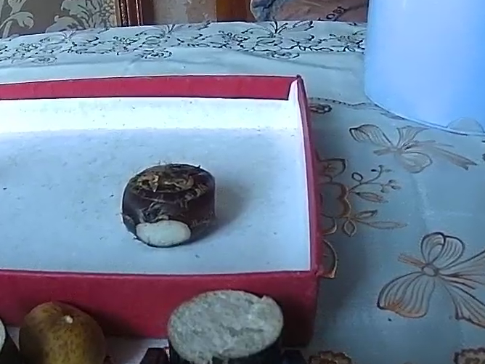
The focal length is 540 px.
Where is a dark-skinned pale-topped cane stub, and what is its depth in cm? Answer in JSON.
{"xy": [168, 203], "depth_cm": 22.8}
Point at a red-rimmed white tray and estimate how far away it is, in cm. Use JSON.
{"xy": [35, 163], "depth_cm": 31.4}
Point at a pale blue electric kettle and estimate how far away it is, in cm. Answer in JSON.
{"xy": [471, 28], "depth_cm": 31.3}
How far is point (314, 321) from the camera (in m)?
0.18
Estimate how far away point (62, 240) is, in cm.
24.7
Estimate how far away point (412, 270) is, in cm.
21.9
